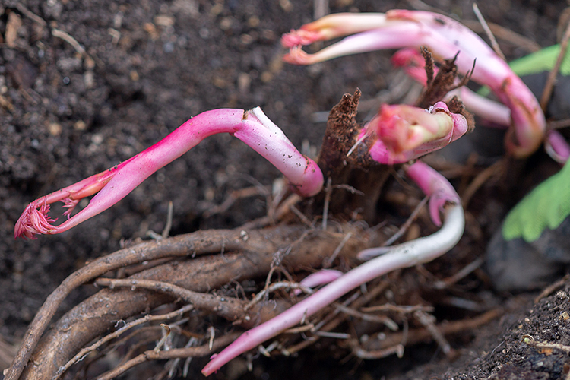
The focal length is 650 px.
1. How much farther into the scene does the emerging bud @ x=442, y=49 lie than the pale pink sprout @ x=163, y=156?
About 2.6 inches.
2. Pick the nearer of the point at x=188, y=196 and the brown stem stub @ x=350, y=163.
It's the brown stem stub @ x=350, y=163.
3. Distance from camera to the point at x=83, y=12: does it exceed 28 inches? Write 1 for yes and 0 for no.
0
